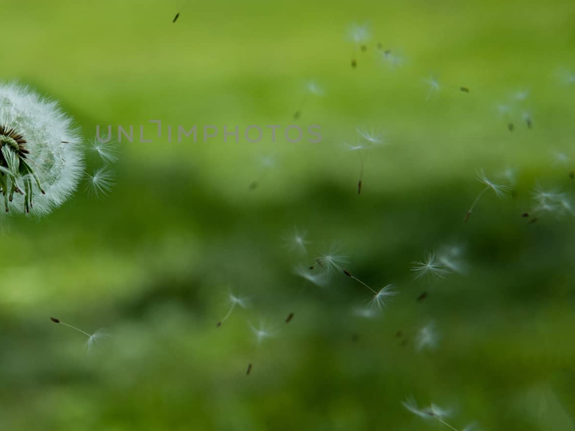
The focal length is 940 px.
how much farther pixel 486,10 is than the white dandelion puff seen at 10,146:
4.6cm.
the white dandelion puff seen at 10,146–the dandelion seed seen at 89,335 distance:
6.3cm.
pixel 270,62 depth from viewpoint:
29.3cm.
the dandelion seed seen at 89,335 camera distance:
27.4cm.
